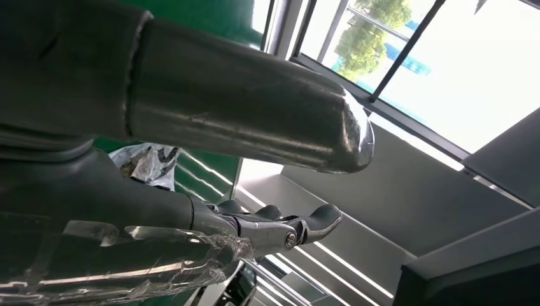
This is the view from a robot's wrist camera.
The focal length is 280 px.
Checking: how far is the spot at 312,203 from my camera right now?
[A] 3.9 meters [B] 2.1 meters
Answer:
[A]
Give me the depth of the spot at 384,261.
[A] 1.9 meters [B] 3.9 meters [C] 1.0 meters [D] 7.8 meters
Answer:
[B]
How far do you reckon the spot at 384,261 is from the spot at 312,203?
[A] 2.4 meters [B] 1.3 meters
Answer:
[B]
